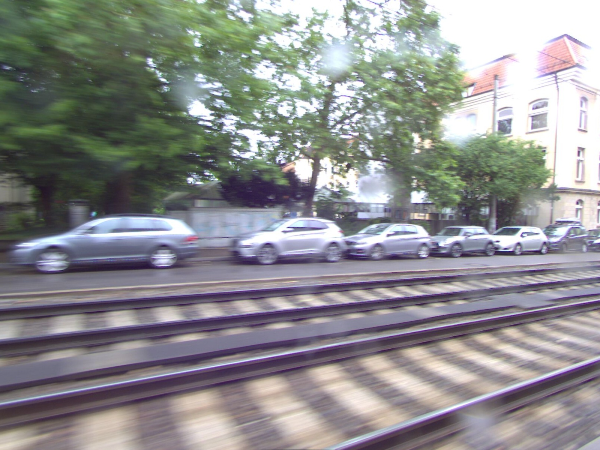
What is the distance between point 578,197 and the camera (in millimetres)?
32118

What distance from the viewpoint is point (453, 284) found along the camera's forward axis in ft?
28.6

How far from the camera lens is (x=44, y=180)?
48.2 feet

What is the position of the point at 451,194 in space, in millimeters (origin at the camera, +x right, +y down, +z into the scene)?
(7974, -1542, 19471)

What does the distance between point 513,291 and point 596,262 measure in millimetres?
9334

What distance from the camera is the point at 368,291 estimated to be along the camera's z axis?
7861 millimetres

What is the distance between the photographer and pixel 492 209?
83.7ft

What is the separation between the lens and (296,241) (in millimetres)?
12470

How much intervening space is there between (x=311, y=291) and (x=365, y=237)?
286 inches

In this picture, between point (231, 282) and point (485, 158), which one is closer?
point (231, 282)

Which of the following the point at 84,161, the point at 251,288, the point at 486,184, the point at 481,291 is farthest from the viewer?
the point at 486,184

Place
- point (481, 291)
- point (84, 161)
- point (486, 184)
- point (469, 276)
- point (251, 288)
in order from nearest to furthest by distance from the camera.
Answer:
point (251, 288), point (481, 291), point (469, 276), point (84, 161), point (486, 184)

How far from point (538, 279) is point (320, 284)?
579 centimetres

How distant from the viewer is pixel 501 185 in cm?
2198

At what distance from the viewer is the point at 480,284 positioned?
30.4 ft

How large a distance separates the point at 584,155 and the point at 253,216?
32.1 metres

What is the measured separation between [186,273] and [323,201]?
1682 cm

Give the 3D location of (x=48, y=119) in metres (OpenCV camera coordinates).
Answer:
(-6.68, -2.69, 9.86)

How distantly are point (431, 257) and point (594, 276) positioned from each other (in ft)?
18.4

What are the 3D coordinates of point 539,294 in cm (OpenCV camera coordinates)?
(486, 135, 747)

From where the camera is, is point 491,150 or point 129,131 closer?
point 129,131

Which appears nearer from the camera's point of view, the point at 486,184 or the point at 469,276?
the point at 469,276

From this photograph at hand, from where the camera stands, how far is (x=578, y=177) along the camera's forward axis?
32.0m
